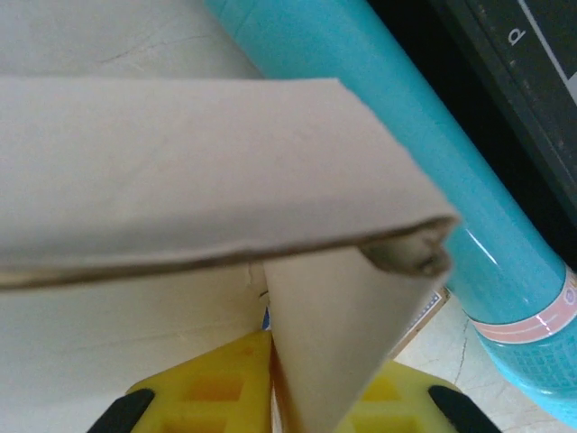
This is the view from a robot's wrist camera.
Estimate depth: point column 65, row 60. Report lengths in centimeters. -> approx. 9.8 centimeters
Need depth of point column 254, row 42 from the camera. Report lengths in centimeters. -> approx. 9.0 centimeters
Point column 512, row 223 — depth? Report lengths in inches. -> approx. 4.2 inches
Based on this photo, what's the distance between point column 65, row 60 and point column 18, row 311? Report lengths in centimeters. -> approx. 7.5 centimeters
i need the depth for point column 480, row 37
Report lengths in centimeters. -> approx. 8.3 centimeters
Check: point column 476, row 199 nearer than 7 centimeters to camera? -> no
